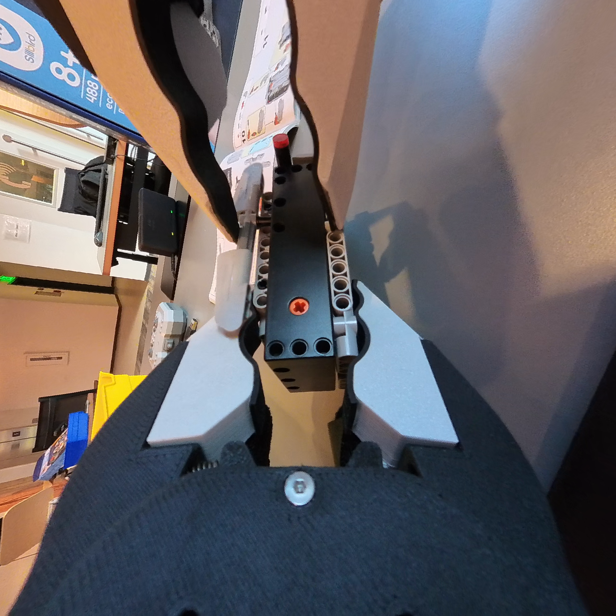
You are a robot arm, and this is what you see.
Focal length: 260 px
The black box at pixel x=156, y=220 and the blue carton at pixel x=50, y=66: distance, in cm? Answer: 22.2 centimetres
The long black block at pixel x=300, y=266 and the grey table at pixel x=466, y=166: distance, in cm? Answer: 9.1 centimetres
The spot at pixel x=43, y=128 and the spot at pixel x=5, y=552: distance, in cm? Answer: 410.5 centimetres
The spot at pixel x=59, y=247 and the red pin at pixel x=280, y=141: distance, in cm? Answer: 472.4 centimetres
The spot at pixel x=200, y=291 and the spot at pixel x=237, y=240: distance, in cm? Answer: 27.3 centimetres
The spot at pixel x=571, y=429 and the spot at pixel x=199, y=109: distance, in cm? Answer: 16.7 centimetres
